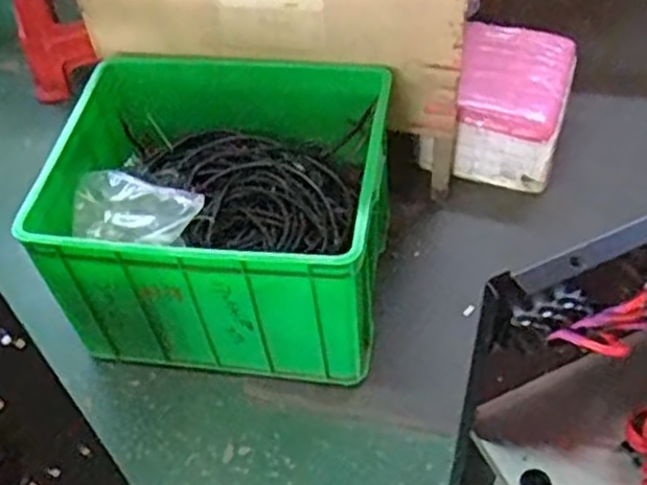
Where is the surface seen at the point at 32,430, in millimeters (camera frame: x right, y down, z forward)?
(-380, 246, 1011)

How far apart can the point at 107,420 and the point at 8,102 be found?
111.9 cm

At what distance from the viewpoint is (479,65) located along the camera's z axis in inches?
73.02

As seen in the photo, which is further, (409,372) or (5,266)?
(5,266)

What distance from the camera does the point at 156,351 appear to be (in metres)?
1.550

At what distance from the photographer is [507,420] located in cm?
89.9

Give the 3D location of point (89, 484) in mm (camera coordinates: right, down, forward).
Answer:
(-342, 354, 1133)

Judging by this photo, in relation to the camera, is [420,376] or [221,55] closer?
[221,55]

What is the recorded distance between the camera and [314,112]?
1.659m

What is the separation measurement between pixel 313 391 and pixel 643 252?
882mm

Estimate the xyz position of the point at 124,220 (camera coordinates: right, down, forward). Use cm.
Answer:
(-36.0, -4.1, 140.8)

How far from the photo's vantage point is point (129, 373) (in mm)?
1637

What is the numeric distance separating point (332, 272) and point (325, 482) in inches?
16.90

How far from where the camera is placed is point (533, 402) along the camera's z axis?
88.4 centimetres

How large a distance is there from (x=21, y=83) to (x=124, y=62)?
801mm

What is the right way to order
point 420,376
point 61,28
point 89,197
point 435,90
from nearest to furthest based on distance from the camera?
point 89,197
point 435,90
point 420,376
point 61,28

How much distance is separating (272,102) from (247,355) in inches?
21.27

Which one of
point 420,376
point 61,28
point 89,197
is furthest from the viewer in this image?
point 61,28

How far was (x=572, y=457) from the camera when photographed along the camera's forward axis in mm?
810

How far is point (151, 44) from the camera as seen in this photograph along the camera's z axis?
5.264 ft

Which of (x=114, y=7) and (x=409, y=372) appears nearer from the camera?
(x=114, y=7)

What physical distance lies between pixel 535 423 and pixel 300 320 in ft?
1.856

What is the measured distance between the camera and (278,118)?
168.1 cm
